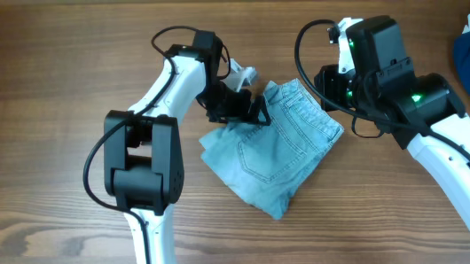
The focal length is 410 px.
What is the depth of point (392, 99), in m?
0.467
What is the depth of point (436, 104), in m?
0.458
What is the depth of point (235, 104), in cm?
83.9
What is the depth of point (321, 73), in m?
0.607
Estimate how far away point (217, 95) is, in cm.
79.8
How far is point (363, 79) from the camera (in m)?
0.564
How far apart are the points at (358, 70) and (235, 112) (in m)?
0.359
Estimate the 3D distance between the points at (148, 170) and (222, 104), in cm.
30.4
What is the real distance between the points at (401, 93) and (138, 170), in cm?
35.3
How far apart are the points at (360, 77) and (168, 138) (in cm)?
27.7
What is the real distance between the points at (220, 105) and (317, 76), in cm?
22.7
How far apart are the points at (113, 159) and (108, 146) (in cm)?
1.8
